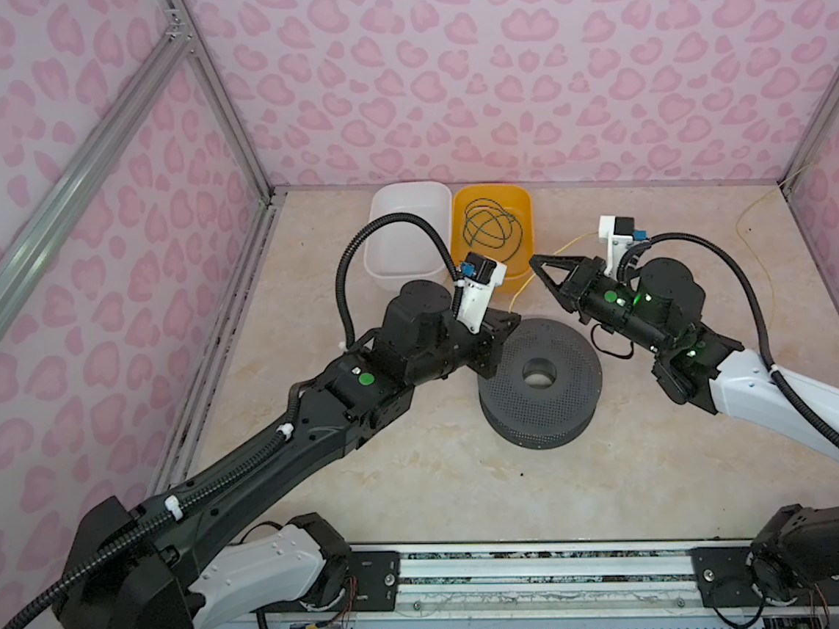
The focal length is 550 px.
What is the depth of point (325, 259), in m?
1.12
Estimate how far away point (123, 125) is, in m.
0.77
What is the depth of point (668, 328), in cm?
61.2
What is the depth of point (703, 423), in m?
0.90
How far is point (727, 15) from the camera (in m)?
0.97
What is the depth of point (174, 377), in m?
0.95
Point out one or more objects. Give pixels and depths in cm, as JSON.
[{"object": "aluminium base rail", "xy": [512, 594], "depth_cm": 74.1}]
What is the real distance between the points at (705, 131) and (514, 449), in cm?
75.4
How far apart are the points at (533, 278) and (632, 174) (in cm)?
60.9
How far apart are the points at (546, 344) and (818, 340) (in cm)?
50.6
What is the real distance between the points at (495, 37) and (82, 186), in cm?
67.4
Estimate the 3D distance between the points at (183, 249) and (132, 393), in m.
0.26
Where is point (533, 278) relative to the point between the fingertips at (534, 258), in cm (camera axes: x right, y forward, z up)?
-0.2, -1.4, -2.6
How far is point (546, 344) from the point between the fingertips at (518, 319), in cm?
17.3
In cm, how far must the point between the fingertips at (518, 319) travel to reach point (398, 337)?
22.9
